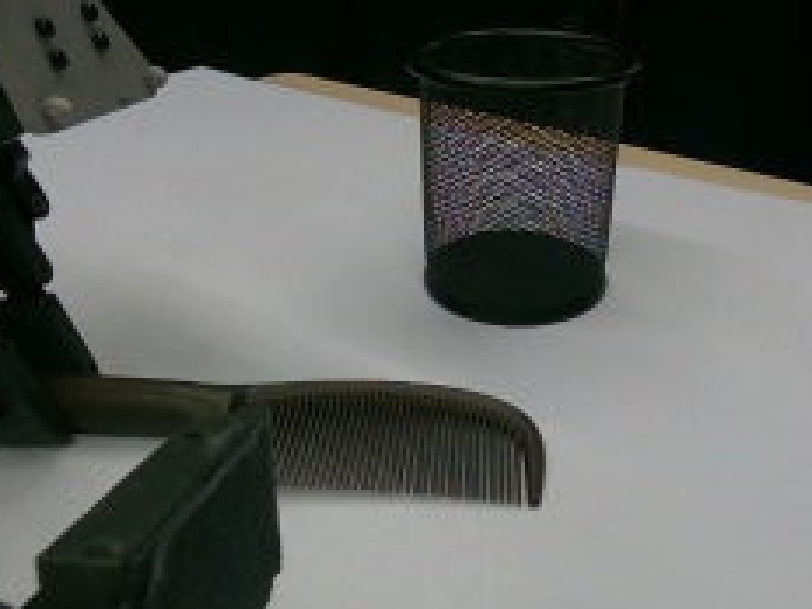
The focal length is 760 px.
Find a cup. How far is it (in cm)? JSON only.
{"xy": [523, 85], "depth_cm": 25.5}
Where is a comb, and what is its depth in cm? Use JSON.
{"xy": [376, 435], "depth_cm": 25.2}
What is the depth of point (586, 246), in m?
0.31
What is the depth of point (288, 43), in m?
1.47
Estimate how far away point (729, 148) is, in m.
1.84
